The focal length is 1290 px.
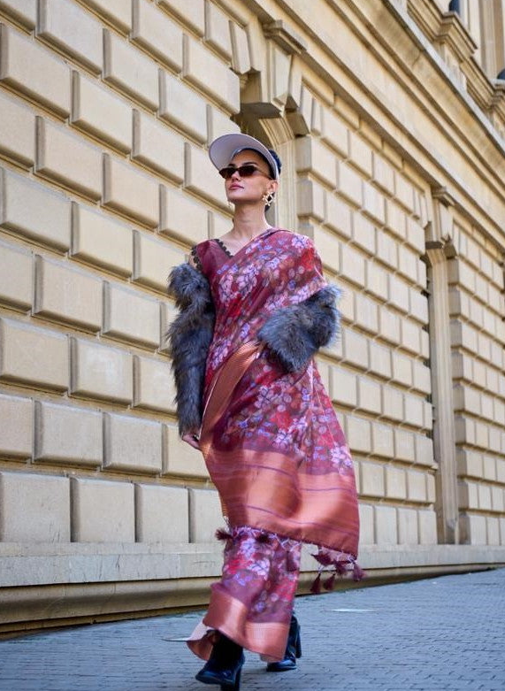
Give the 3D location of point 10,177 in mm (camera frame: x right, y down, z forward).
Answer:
(-1295, -898, 6937)

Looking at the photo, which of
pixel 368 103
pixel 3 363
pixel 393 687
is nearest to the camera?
pixel 393 687

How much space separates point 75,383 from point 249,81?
4.25 meters

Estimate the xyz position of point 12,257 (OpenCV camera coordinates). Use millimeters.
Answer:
(-1273, -465, 6887)

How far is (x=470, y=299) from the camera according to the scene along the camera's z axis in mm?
17116

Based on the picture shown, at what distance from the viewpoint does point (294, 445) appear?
474cm

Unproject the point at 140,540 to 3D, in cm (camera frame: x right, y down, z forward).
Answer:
(-69, 119, 793)

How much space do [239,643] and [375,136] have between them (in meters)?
9.88

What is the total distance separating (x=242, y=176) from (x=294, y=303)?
0.55m

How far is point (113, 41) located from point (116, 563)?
330 centimetres

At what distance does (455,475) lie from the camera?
53.6ft

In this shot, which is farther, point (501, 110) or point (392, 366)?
point (501, 110)

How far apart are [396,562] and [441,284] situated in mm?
5064

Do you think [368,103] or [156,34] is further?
[368,103]

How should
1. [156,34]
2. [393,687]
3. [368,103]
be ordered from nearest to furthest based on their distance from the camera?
[393,687] < [156,34] < [368,103]

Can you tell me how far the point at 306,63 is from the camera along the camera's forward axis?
11683mm

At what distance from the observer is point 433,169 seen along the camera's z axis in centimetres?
1535

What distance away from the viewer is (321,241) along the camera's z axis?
11.7m

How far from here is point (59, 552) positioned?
22.5 feet

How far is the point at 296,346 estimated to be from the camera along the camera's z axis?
475 cm

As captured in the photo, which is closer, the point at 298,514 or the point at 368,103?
the point at 298,514

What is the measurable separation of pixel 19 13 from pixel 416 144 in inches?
323

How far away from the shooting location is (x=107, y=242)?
7883 millimetres
